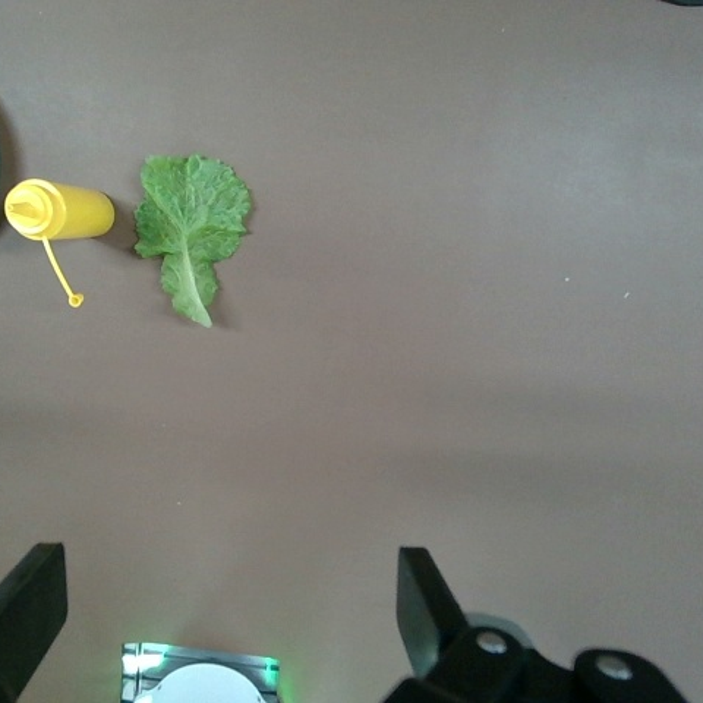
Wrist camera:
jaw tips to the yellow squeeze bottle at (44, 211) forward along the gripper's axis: 30 cm
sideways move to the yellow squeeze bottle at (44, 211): left 17 cm
